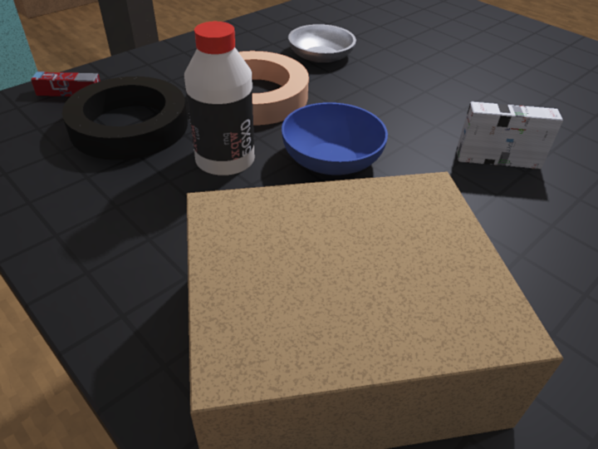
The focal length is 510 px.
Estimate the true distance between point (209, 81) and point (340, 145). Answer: about 0.147 m
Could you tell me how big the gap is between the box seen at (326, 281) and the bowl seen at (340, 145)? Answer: about 0.074 m
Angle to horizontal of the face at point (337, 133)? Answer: about 33 deg
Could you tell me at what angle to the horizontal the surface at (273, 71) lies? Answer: about 90 deg
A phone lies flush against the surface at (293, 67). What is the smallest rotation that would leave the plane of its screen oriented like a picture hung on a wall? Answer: about 90 deg
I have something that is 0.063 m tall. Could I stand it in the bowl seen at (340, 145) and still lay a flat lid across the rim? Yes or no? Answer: no
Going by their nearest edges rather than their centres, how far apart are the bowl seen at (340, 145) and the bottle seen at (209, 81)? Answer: about 0.025 m
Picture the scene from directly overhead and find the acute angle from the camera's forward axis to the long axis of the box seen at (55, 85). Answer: about 88 deg
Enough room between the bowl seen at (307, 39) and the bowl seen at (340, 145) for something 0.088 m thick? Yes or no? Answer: yes
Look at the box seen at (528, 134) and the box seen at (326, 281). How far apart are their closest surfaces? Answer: about 0.122 m
